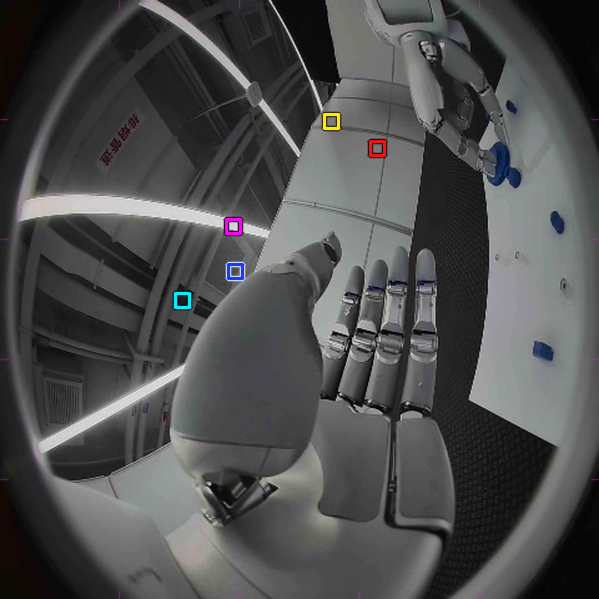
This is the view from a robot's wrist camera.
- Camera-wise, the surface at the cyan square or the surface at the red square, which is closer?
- the surface at the red square
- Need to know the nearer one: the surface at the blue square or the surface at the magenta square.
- the surface at the magenta square
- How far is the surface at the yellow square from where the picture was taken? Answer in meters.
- 1.44 m
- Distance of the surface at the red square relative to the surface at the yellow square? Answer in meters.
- 0.63 m
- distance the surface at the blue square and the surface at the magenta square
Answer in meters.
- 1.40 m
